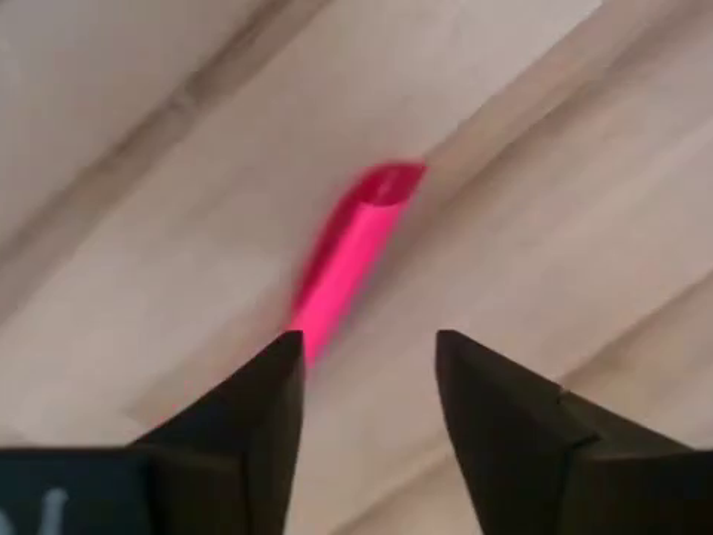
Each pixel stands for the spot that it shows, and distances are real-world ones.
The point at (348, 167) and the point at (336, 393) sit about 3 in from each other.
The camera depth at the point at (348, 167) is 5 in.
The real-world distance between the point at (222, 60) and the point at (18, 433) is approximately 5 in.
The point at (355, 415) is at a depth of 6 in.
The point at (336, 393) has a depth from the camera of 6 in.
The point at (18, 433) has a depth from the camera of 6 in.
